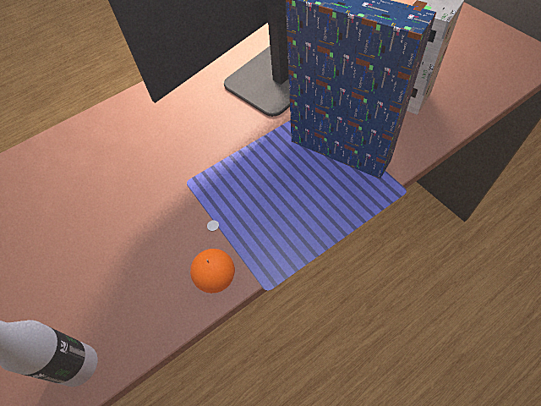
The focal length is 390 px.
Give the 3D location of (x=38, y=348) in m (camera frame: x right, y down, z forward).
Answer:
(-0.275, 0.173, 0.464)

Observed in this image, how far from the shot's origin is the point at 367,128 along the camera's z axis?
646 millimetres

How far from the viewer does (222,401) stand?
1202 mm

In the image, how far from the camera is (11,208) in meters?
0.755

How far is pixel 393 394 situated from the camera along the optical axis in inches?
46.38

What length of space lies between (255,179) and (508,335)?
103.7 cm

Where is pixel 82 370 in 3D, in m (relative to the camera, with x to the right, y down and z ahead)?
(-0.267, 0.237, 0.554)

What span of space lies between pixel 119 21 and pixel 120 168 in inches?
12.70

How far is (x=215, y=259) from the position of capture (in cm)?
59.8

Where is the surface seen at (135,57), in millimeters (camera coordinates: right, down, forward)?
(-202, -218, 587)

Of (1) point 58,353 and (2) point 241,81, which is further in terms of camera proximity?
(2) point 241,81

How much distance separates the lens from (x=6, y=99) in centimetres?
201.5

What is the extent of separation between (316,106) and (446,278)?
0.966 m

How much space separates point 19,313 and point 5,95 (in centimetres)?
184.9

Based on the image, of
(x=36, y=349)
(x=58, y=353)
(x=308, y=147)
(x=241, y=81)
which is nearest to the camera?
(x=36, y=349)

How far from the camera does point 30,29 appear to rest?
2334mm

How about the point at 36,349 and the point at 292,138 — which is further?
the point at 292,138

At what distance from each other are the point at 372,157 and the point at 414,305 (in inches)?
31.88

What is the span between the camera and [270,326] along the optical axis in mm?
1310

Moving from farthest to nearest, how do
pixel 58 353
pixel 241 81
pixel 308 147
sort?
pixel 241 81 > pixel 308 147 > pixel 58 353

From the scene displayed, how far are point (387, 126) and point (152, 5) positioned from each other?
1.289 feet

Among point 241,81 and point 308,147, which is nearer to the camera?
point 308,147

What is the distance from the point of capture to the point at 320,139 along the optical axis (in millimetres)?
735
